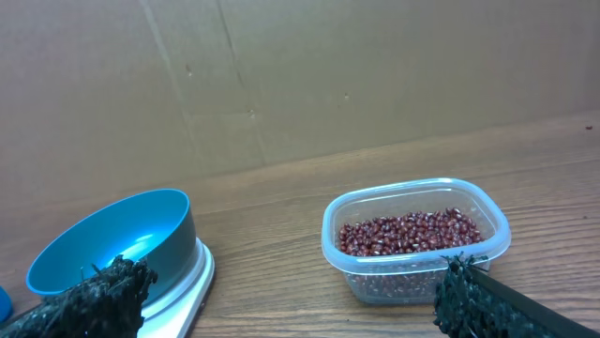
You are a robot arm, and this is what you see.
In the displayed image, does the white scale at (170, 314) lie down or up relative to the blue bowl at (142, 226)?
Answer:
Down
Assuming the gripper stays put, which way should the white scale at (170, 314) be moved to align with it? Answer left or right.
Answer:
Right
Which way, right or left, should the blue bowl at (142, 226) be shifted to be centred horizontally in the image?
Answer:
Right
